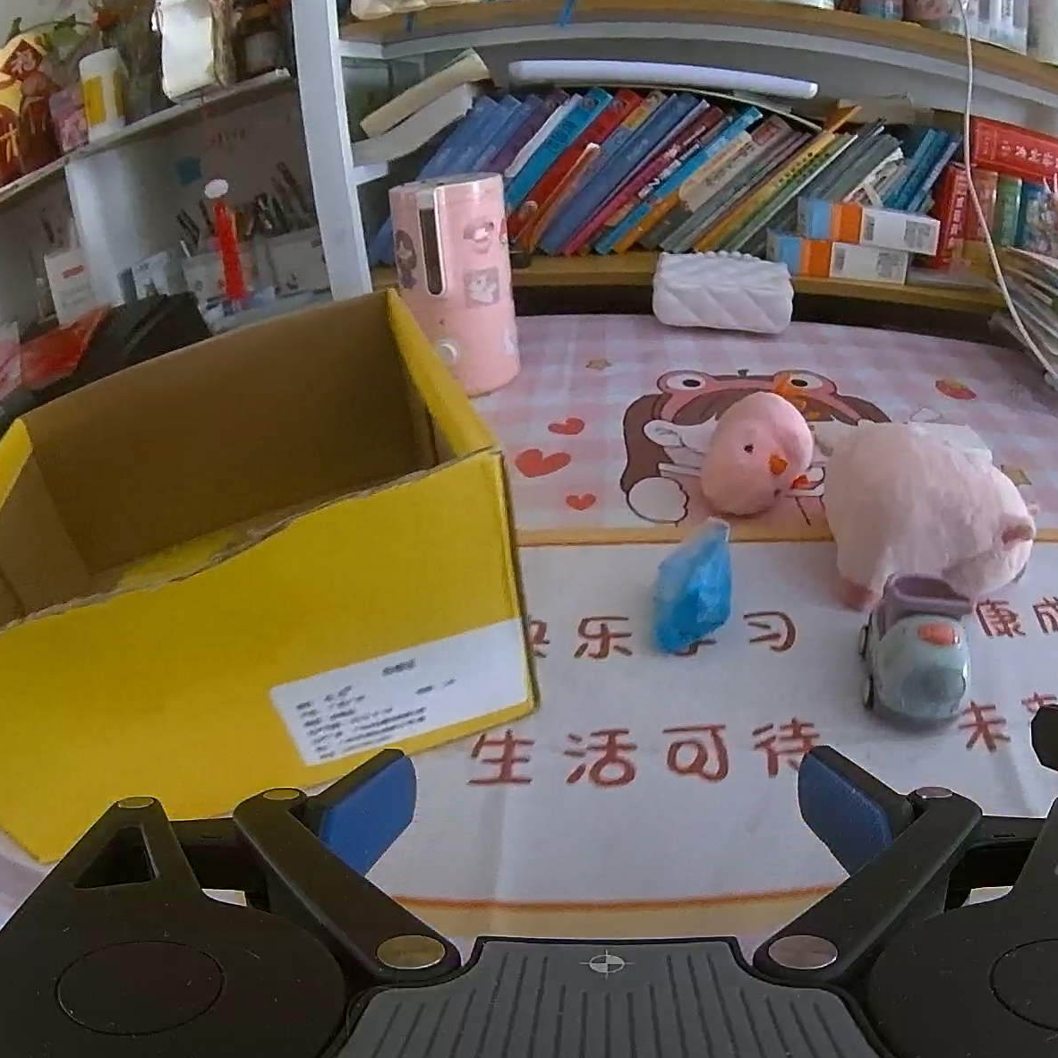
Q: Assuming the lens faces south, is the larger pink pig plush at pixel 919,512 east or west of the blue wrapped packet at pixel 694,589?
A: west
Q: If objects are stored in an array ordered by image column, with index 0 at the left, which gets index 0: the grey-blue toy car or the blue wrapped packet at pixel 694,589?
A: the blue wrapped packet
Q: If the screen darkens row by row starting at the bottom, which of the grey-blue toy car or the small pink chick plush at pixel 756,455 goes dark first?
A: the grey-blue toy car
Q: Someone directly in front of the camera, looking back at it, wants to face the grey-blue toy car. Should they turn left or right?
A: left
